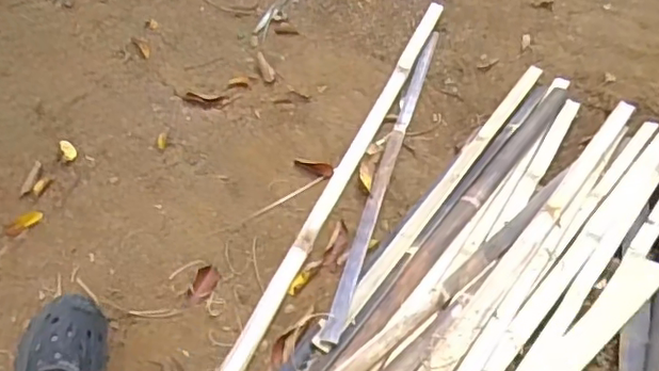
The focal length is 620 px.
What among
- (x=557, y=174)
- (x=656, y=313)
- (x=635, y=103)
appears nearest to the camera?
(x=656, y=313)

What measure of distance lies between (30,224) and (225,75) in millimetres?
527

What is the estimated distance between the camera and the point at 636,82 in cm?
148.2

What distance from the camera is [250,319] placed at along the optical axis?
1014 millimetres

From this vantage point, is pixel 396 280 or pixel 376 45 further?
pixel 376 45

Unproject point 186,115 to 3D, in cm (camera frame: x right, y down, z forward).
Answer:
(-30.1, -14.6, 130.7)

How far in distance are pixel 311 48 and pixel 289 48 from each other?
0.053m

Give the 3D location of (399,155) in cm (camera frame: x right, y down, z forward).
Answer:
(14.3, -6.2, 127.3)

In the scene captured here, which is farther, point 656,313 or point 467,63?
point 467,63

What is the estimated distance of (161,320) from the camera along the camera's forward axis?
3.273ft

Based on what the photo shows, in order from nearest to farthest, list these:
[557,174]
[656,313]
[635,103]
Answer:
[656,313] < [557,174] < [635,103]

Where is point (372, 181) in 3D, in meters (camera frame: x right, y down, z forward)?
(0.082, -0.007, 1.191)

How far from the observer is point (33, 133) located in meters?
1.257

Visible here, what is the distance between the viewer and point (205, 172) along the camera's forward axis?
47.53 inches

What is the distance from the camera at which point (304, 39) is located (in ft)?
4.903

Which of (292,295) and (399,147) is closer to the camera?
(292,295)

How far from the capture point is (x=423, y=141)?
131.2 cm

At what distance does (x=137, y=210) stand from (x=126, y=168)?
0.113 metres

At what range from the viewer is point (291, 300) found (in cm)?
103.5

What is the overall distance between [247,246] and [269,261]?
0.154 feet

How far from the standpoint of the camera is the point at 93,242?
1095 millimetres

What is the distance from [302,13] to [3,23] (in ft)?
2.345

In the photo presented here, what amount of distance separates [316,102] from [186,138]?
0.289 meters
